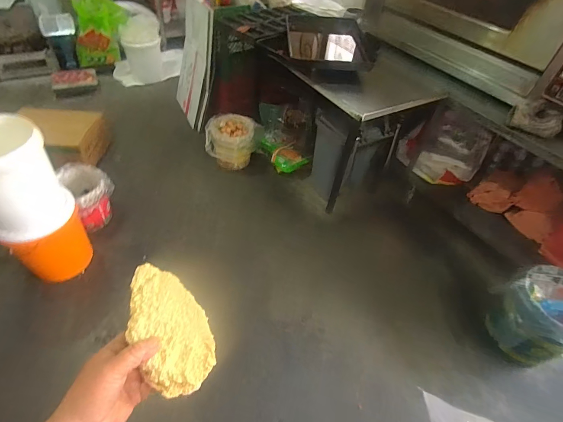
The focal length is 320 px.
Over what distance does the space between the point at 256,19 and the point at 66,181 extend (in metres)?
1.436

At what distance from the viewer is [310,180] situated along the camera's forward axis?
81.99 inches

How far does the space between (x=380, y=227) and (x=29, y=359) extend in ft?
6.028

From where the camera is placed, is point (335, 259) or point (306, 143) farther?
point (306, 143)

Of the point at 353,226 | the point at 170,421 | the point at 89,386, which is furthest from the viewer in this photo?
the point at 353,226

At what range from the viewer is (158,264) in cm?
151.6

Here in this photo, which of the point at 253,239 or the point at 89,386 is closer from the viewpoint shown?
the point at 89,386

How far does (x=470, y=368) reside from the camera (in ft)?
4.700

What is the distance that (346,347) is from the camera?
1.510 m

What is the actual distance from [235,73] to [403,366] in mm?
1991

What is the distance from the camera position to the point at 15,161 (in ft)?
3.501

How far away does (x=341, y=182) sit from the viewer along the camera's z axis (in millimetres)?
1789

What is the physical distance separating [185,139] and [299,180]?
3.226 feet

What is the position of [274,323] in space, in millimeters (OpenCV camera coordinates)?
(-36, 497, 1433)

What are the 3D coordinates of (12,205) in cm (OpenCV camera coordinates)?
(-97.2, -2.0, 112.3)

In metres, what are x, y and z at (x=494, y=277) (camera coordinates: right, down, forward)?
(1.122, 0.353, 1.781)

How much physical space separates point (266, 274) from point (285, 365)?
0.450m

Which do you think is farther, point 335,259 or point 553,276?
point 335,259

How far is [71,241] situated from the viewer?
4.662 ft

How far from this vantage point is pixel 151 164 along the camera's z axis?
2241 mm

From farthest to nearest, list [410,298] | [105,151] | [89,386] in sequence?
[105,151]
[410,298]
[89,386]

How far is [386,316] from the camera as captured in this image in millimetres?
1614

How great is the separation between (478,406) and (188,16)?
112.19 inches
